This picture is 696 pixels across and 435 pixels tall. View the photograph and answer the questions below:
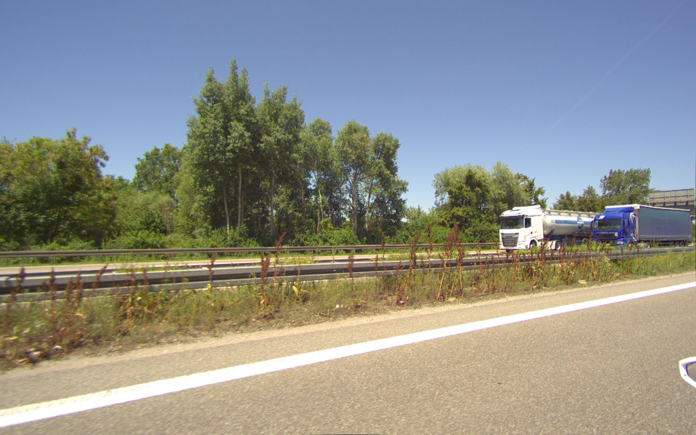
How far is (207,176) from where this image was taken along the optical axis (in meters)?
27.5

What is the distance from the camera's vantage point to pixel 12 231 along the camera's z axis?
2154 centimetres

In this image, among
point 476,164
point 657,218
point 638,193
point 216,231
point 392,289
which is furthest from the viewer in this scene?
point 638,193

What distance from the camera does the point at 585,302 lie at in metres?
7.10

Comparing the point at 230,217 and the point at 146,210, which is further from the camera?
the point at 146,210

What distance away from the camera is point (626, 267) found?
42.1 ft

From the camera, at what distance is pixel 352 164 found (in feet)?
106

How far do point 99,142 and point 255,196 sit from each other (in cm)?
1133

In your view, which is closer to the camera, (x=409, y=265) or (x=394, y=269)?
(x=394, y=269)

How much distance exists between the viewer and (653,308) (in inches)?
263

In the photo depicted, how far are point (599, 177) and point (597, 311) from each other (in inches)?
3021

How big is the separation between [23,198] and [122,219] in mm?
5361

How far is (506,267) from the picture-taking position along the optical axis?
10.4m

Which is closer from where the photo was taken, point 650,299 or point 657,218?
point 650,299

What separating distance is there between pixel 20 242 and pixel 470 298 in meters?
26.9

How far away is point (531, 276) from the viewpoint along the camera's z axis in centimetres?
1015

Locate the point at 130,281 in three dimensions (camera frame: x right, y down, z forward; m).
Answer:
(-3.22, 0.87, 5.23)

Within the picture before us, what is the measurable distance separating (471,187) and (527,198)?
34.3ft

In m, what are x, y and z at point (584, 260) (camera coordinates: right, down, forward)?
(7.60, 1.25, 11.62)

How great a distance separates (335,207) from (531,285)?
36.9 m

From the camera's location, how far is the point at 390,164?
3632 cm

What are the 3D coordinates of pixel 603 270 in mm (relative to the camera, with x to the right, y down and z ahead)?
(8553, 1637, 12088)

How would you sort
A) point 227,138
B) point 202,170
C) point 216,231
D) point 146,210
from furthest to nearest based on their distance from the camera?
point 146,210 > point 202,170 > point 216,231 > point 227,138
